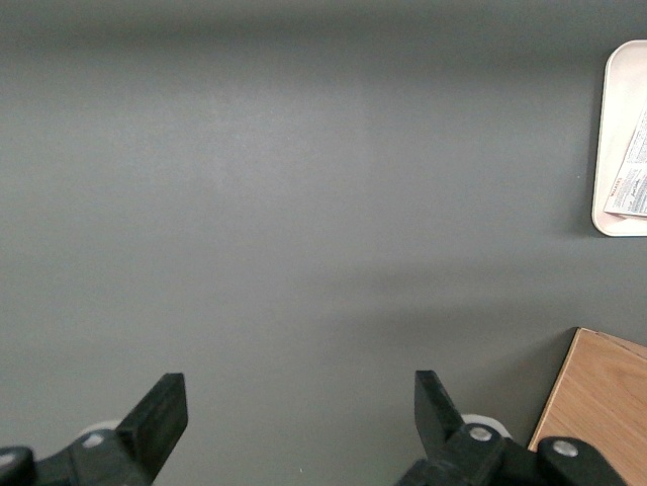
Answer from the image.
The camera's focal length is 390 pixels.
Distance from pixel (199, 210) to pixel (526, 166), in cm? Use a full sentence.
Going straight from pixel (526, 166) to pixel (199, 210) covers 47.0 cm.
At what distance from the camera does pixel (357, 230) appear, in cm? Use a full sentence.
From the lens, pixel (357, 230) is about 56.9 cm away.
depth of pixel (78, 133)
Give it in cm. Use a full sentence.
From the lens, pixel (78, 133) is about 54.6 cm away.
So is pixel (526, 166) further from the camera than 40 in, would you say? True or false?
false
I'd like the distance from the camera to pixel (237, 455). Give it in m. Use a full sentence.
The z-distance from the camera to pixel (237, 455) is 0.633 m.
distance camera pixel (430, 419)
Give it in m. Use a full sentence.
The distance from the camera to pixel (430, 419) is 0.116 m.
